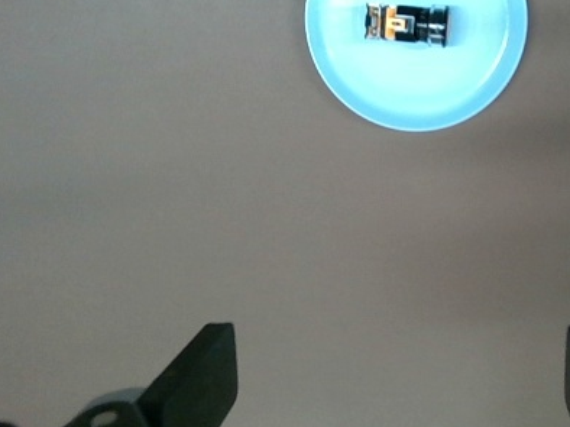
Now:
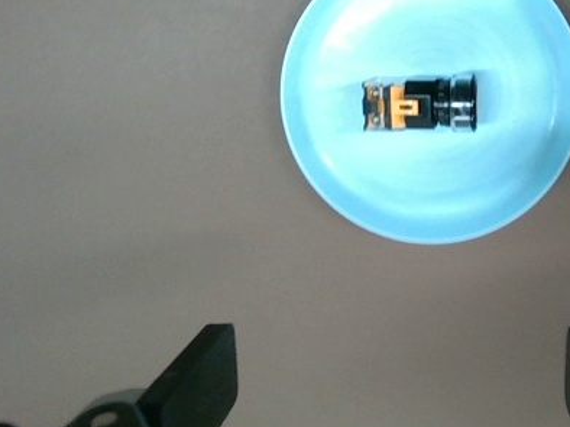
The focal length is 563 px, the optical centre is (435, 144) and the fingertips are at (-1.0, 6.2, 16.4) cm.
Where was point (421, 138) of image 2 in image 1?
[405, 48]
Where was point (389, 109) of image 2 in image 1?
[384, 24]
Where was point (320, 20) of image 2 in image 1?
out of view
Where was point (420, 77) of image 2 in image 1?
[408, 4]
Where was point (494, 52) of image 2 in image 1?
out of view
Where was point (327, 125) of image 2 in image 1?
[337, 35]
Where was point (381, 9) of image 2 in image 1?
out of view
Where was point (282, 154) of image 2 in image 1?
[301, 55]
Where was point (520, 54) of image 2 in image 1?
out of view
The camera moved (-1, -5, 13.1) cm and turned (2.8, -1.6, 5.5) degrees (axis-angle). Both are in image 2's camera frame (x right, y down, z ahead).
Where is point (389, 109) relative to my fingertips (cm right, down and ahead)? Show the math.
In image 1: (384, 24)
Lens distortion: small
Without the rotation = (384, 24) rotated by (-2.8, 1.6, -5.5) degrees = (390, 57)
Parallax in y = 57 - 109 = -52 px
Pixels from centre = 57 - 144 = -87 px
Depth = (focal length * move down - pixels from centre * move ahead) / parallax = (563 * (-5) - (-87) * 13.1) / (-52) = (-2815 - (-1139.7)) / (-52) = -1675.3 / (-52) = 32.2 cm
Right of the camera = (x - centre x) * depth / focal length = (389 - 435) * 32.2 / 563 = -2.6 cm
Down from the camera = (y - centre y) * depth / focal length = (109 - 144) * 32.2 / 563 = -2.0 cm
From the fingertips = (right, down, depth) - fingertips = (-2.6, -2.0, 32.2) - (-1.0, 6.2, 16.4) = (-1.6, -8.2, 15.8) cm
If I closed now, would that point be between the fingertips? no
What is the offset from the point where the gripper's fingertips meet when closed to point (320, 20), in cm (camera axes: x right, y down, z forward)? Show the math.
In image 1: out of view, so can't triangulate
Estimated depth ~ 33.9 cm
Right of the camera = (x - centre x) * depth / focal length = (320 - 435) * 33.9 / 563 = -6.9 cm
Down from the camera = (y - centre y) * depth / focal length = (20 - 144) * 33.9 / 563 = -7.5 cm
From the fingertips = (right, down, depth) - fingertips = (-6.9, -7.5, 33.9) - (-1.0, 6.2, 16.4) = (-5.9, -13.7, 17.5) cm
If I closed now, would that point be between the fingertips? no
